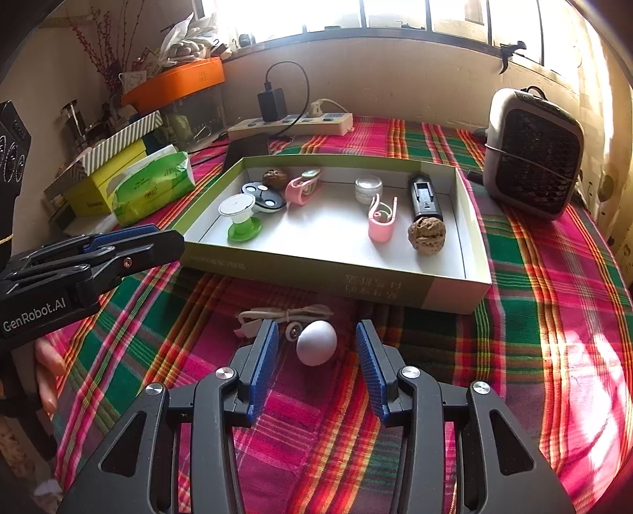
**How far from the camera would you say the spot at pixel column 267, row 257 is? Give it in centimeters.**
About 15.0 cm.

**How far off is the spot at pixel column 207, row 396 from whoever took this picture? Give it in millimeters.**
About 63 mm.

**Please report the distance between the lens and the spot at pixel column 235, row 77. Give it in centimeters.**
About 46.9 cm.

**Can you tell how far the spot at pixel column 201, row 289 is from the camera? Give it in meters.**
About 0.182 m.

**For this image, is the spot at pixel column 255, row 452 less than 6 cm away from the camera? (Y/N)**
N.

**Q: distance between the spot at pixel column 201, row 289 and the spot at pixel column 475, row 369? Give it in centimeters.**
About 20.5 cm.

